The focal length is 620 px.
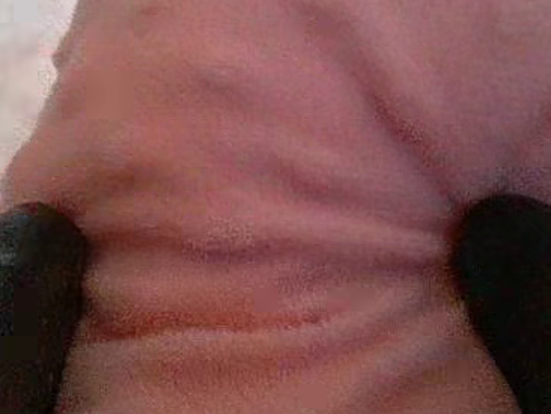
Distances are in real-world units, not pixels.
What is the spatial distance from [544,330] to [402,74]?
0.040 m

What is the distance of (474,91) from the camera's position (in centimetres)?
9.2

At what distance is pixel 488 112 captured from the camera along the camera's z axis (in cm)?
9.3

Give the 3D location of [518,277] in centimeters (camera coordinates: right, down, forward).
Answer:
(3.4, 1.0, 8.8)

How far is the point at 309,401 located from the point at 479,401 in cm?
2.6

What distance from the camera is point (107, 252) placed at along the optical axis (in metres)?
0.091

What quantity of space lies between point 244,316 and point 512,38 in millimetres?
56

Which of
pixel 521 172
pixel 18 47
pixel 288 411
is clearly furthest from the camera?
pixel 18 47

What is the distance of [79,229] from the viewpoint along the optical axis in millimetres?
93

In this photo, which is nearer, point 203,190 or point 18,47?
point 203,190

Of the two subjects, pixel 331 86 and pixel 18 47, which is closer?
pixel 331 86

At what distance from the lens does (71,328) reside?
0.289 feet

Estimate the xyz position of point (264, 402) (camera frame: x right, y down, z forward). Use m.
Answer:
(-0.001, 0.024, 0.076)

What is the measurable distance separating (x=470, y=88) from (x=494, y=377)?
0.137ft

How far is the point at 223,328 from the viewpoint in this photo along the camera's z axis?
3.17 inches

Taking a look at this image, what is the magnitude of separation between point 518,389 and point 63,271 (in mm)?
65

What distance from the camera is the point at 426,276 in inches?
3.72

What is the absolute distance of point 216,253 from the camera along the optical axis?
0.084 m

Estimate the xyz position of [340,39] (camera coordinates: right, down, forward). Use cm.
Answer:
(1.0, -2.4, 8.9)

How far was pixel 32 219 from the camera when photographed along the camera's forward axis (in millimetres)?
89

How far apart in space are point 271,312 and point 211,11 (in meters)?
0.045

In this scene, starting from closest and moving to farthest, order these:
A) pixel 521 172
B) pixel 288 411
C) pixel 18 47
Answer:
pixel 288 411 → pixel 521 172 → pixel 18 47

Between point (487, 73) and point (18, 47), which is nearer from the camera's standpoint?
point (487, 73)
